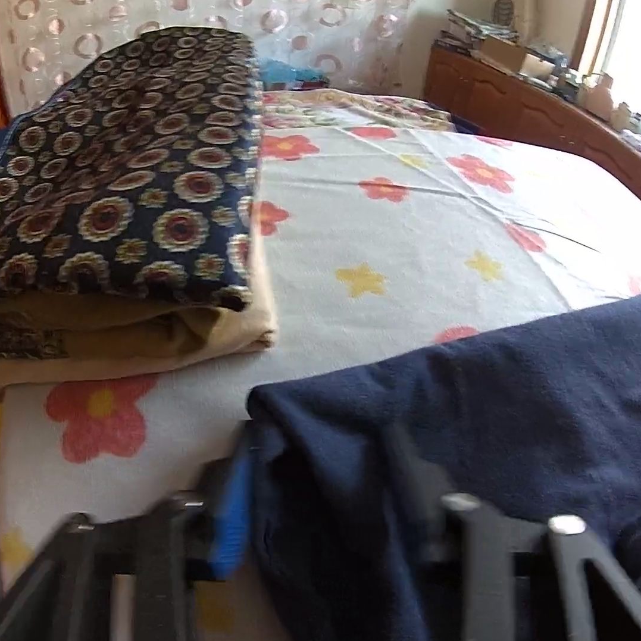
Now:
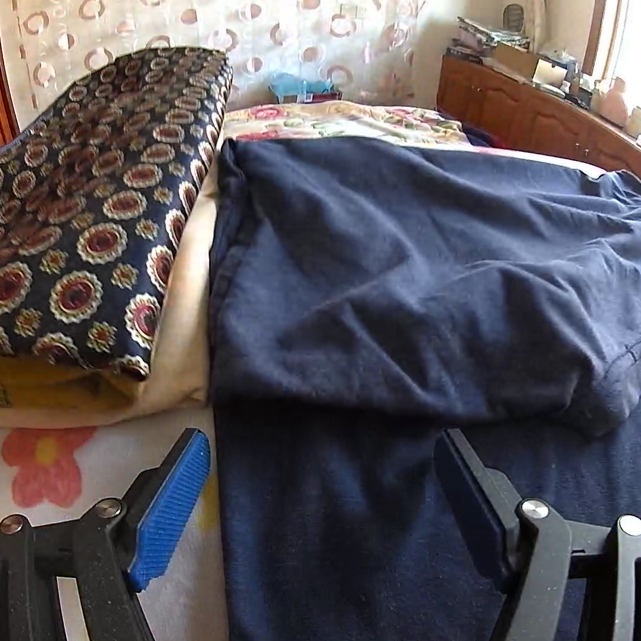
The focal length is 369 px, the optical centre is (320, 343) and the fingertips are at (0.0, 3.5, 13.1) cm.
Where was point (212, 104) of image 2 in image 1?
[254, 82]
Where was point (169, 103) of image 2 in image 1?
[218, 76]
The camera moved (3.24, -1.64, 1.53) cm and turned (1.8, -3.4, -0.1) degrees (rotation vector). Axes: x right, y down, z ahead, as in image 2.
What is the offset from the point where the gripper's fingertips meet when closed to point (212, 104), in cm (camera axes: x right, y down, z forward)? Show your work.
In image 1: (254, 82)
Lens distortion: too large to triangulate
Estimated depth ≈ 16.9 cm
Right of the camera ≈ -6.1 cm
Down from the camera ≈ -13.5 cm
Offset = (right, down, depth) - fingertips = (-6.1, -13.5, 16.9) - (0.0, 3.5, 13.1) = (-6.1, -17.0, 3.8) cm
Between the fingers? no
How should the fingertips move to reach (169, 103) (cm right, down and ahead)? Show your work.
In image 1: (218, 76)
Lens distortion: too large to triangulate
Estimated depth ≈ 15.0 cm
Right of the camera ≈ -7.9 cm
Down from the camera ≈ -12.5 cm
Offset = (right, down, depth) - fingertips = (-7.9, -12.5, 15.0) - (0.0, 3.5, 13.1) = (-7.9, -16.0, 1.9) cm
Between the fingers? no
